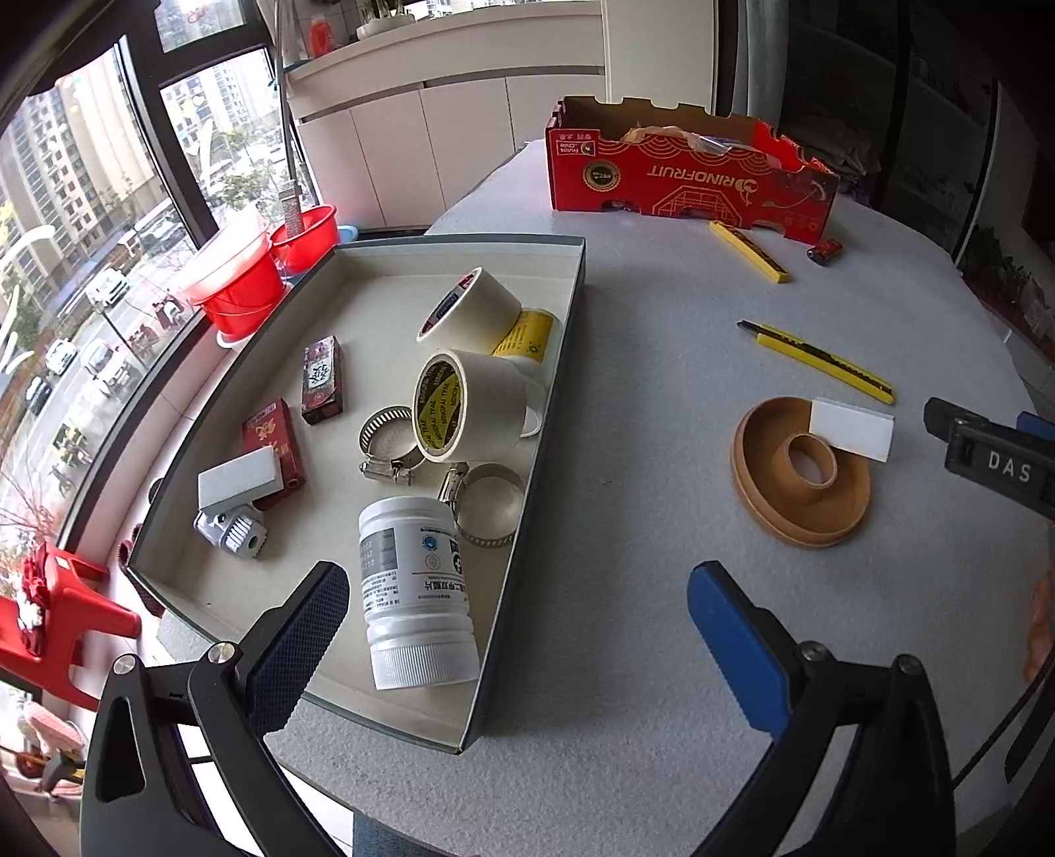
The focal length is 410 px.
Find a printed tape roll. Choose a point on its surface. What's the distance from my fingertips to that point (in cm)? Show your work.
Where the fingertips would meet: pixel (517, 555), depth ≈ 13.1 cm
Printed tape roll: pixel (470, 400), depth ≈ 15.1 cm
Forward = object depth - fingertip depth = 15.1 - 13.1 = 2.0 cm
Right of the fingertips ≈ -1.7 cm
Down from the fingertips ≈ -5.3 cm
Total distance = sqrt(forward^2 + right^2 + down^2) = sqrt(2.0^2 + (-1.7)^2 + (-5.3)^2) = 5.9 cm
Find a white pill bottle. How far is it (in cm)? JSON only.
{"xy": [415, 602], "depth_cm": 12.4}
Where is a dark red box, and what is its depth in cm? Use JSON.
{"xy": [632, 155], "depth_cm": 28.0}
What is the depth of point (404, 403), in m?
0.22
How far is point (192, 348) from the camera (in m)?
1.06
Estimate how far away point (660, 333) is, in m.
0.24
